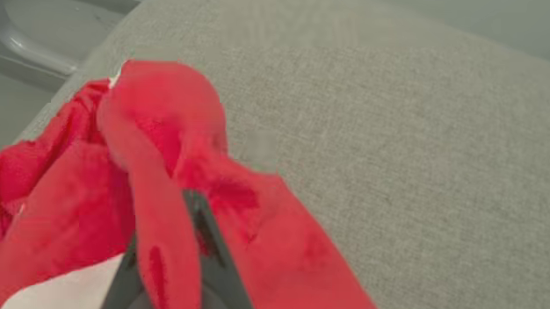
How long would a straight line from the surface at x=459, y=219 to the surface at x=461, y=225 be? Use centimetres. Around 0.3 cm.
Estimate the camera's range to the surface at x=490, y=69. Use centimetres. Around 34.4 cm.
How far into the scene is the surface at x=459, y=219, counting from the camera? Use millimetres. Around 252 mm.
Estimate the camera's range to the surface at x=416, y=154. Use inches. Around 10.8 in.
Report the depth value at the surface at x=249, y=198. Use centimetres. Around 13.2 cm.
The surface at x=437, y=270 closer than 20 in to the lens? Yep.
